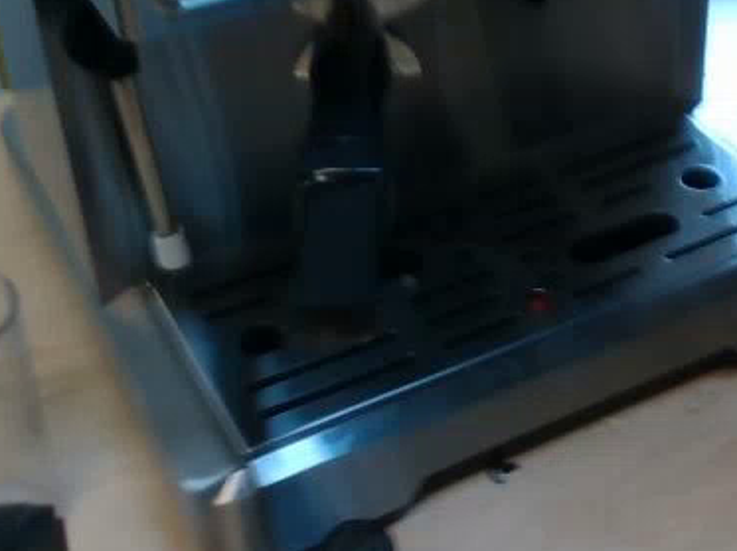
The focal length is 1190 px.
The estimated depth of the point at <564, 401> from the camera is 48.4 centimeters.
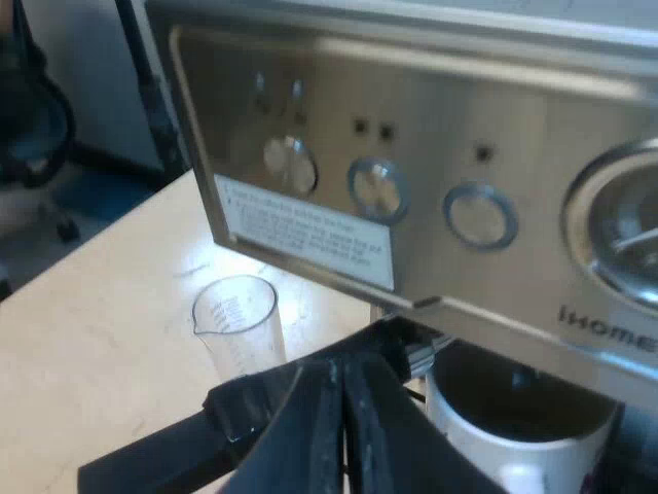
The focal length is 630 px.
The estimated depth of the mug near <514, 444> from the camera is 25.1 centimeters.
